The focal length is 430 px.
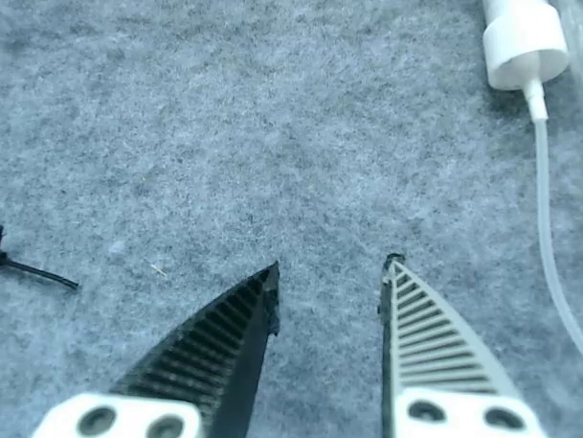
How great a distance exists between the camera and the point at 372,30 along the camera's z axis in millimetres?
152

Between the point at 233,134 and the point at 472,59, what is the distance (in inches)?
3.33

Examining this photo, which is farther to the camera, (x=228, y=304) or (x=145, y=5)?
(x=145, y=5)

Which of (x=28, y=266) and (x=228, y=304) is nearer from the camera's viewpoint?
(x=228, y=304)

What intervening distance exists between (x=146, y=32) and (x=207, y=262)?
90 millimetres

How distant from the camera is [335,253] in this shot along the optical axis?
0.444 feet

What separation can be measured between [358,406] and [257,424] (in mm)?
30

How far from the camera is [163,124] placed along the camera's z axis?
0.495ft

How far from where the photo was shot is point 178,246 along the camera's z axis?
0.14 metres

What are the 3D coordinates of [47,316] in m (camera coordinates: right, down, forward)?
(-0.078, 0.031, 0.140)

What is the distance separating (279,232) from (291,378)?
4.4 cm

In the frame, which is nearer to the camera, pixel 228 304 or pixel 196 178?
pixel 228 304

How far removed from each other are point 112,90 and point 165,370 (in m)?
0.11

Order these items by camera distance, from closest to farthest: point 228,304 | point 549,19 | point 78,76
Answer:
point 228,304
point 549,19
point 78,76

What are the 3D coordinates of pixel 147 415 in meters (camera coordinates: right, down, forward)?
(-0.024, 0.033, 0.074)

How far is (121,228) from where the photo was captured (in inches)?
5.68

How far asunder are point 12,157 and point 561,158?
0.18 meters

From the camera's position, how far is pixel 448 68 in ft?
0.48

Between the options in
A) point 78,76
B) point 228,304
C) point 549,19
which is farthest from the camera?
point 78,76

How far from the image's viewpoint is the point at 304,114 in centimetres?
14.6

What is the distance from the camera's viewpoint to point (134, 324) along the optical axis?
137 millimetres

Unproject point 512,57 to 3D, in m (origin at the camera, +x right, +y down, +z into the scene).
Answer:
(0.067, -0.049, 0.131)

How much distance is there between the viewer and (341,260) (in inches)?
5.31
